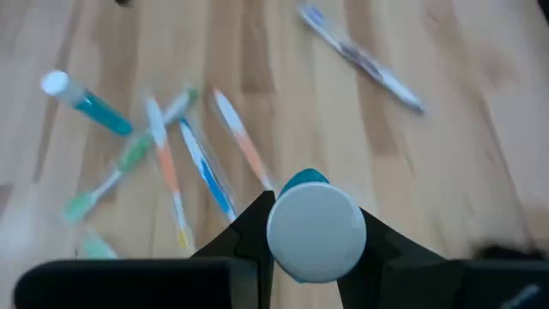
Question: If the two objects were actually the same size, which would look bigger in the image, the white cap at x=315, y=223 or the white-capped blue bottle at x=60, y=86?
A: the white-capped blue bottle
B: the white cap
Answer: B

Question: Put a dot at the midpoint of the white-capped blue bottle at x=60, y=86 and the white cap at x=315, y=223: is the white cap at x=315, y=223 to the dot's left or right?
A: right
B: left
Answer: A

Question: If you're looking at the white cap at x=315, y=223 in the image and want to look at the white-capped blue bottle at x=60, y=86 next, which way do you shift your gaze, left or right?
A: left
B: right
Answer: A

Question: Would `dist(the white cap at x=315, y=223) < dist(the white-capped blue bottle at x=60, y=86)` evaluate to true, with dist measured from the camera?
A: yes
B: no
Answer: A

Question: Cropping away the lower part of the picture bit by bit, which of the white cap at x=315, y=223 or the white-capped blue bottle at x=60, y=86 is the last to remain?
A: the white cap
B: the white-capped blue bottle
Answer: B

